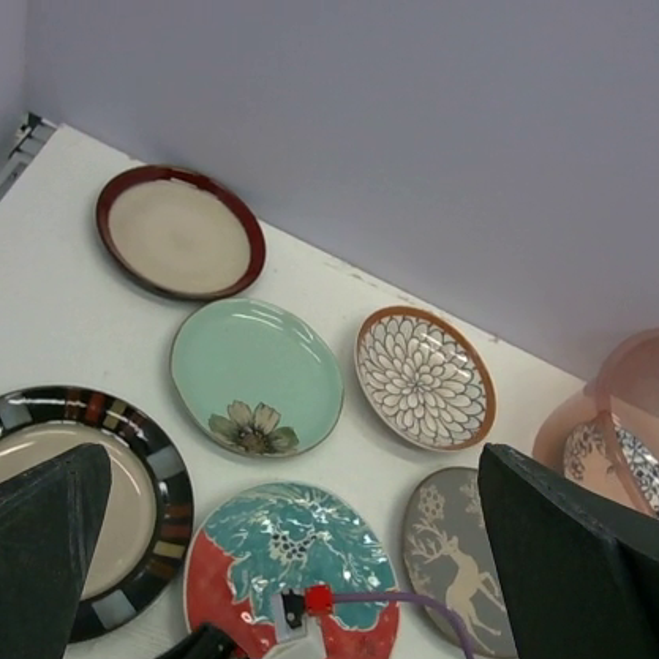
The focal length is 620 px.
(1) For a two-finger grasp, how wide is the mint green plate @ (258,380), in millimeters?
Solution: The mint green plate @ (258,380): about 193 mm.
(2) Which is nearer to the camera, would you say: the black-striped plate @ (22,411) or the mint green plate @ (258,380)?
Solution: That would be the black-striped plate.
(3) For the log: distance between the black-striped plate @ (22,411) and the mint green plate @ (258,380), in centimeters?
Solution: 23.9 cm
